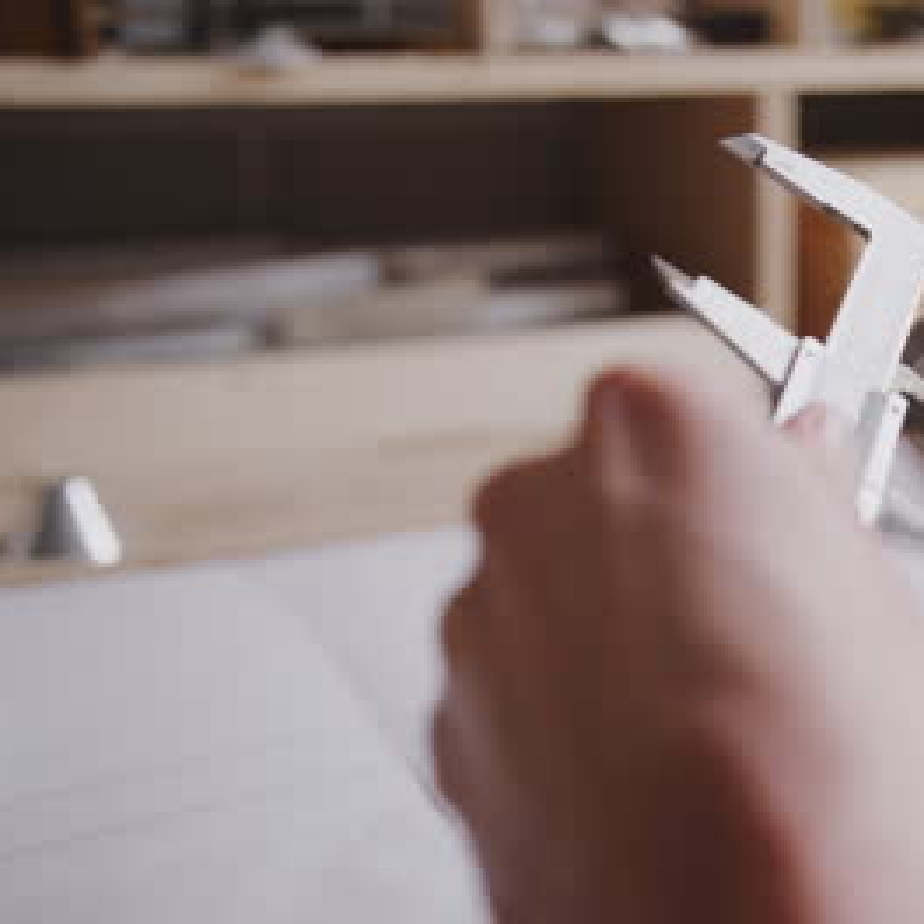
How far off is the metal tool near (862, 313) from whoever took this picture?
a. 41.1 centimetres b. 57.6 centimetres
b. 57.6 centimetres
